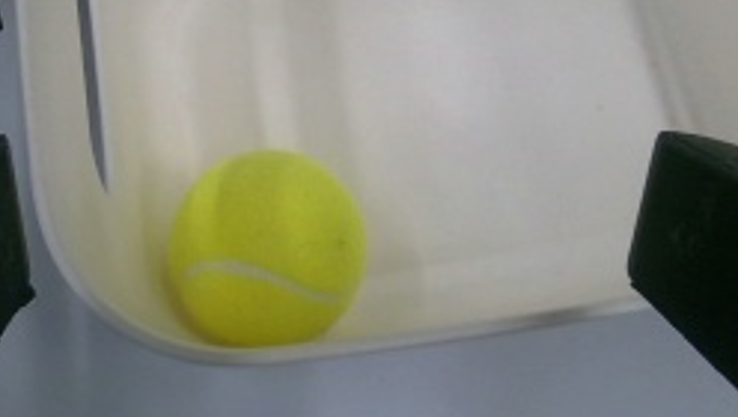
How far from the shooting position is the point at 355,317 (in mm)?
255

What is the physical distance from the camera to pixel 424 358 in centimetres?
25.8

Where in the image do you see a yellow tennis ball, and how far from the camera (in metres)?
(269, 248), 0.203 metres

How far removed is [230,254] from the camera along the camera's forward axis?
0.202m

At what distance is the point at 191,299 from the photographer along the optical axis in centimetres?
20.5

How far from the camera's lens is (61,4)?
0.461ft

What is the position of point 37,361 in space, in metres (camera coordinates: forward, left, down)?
(0.235, 0.126, 0.059)

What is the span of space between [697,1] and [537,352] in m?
0.163

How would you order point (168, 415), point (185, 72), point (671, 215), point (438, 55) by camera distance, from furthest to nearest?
point (438, 55), point (185, 72), point (168, 415), point (671, 215)

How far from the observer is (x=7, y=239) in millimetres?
80

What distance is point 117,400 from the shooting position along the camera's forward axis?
0.774 ft

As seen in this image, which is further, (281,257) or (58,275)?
(58,275)

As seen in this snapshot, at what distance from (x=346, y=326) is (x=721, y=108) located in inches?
7.03

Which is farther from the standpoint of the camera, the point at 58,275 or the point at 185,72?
the point at 185,72

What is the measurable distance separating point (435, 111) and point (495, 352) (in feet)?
0.332

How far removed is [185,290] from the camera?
0.678 feet

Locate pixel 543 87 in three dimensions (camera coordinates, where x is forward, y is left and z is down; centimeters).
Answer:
(29.2, -7.5, -5.3)

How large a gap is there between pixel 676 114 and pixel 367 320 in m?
0.163
